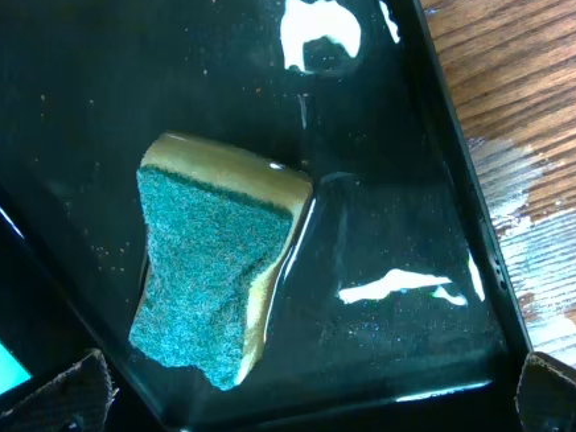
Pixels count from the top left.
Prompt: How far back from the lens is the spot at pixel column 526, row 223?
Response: 15.2 cm

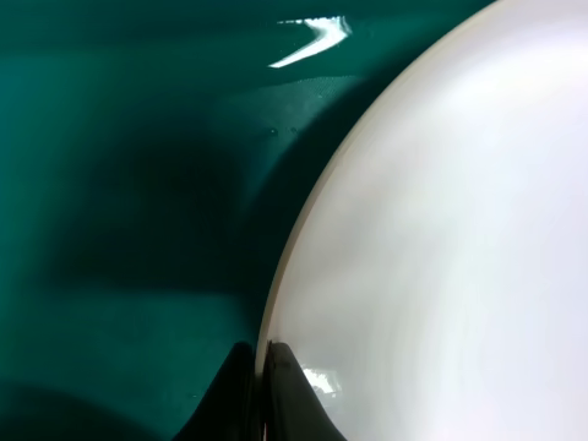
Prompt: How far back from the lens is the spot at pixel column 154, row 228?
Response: 10.7 cm

